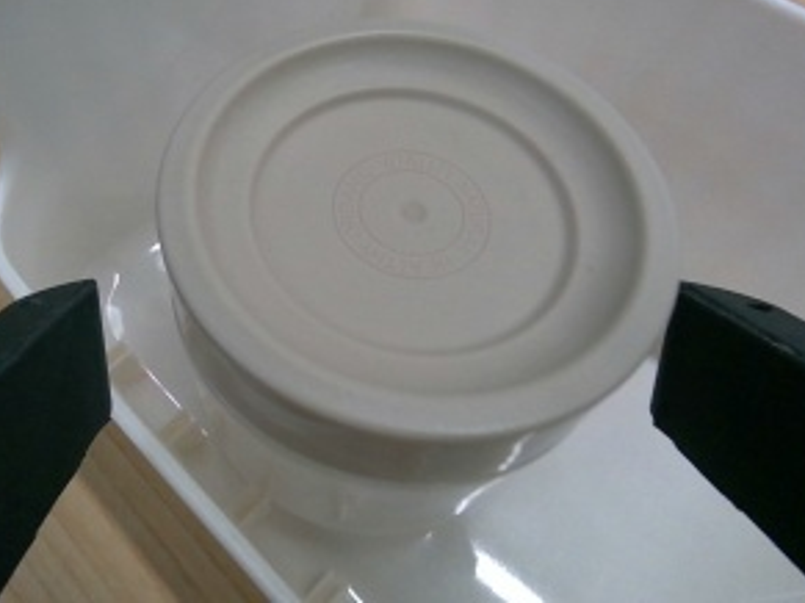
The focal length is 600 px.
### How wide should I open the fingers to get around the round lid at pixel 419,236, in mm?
Something like 75 mm.

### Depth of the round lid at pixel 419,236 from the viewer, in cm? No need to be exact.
About 9 cm from the camera.

